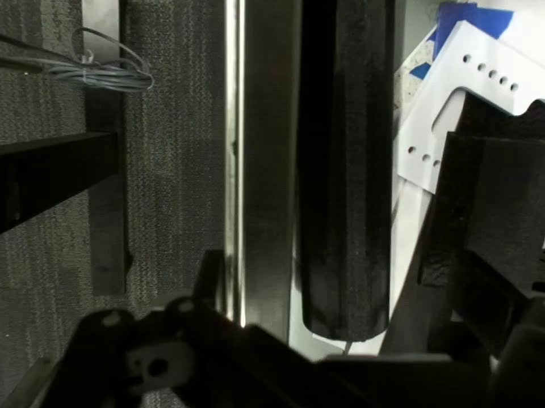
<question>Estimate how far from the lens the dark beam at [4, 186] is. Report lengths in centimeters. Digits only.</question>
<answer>41.3</answer>
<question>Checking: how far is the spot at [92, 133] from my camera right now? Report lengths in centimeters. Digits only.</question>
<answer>74.9</answer>
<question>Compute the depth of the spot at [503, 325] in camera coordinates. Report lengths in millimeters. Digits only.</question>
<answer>130</answer>
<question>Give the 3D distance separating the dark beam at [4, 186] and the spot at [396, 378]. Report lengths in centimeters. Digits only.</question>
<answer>44.2</answer>
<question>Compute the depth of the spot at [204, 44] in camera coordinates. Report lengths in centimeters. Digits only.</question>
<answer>83.9</answer>
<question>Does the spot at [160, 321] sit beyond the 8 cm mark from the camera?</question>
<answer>Yes</answer>
